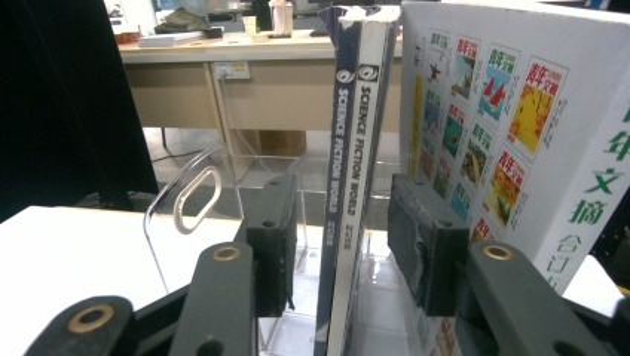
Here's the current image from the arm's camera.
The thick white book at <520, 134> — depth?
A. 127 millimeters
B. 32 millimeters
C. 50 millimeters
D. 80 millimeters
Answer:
A.
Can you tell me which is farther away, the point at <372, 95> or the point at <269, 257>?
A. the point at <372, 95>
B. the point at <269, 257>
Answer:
A.
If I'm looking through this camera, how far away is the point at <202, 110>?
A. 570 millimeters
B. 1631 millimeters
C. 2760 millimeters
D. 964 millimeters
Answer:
B.
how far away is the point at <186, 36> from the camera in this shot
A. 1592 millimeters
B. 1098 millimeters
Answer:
A.
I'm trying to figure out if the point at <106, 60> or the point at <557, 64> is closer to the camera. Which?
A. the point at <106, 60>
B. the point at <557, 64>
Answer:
B.
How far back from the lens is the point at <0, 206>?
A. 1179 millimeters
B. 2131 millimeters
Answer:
A.
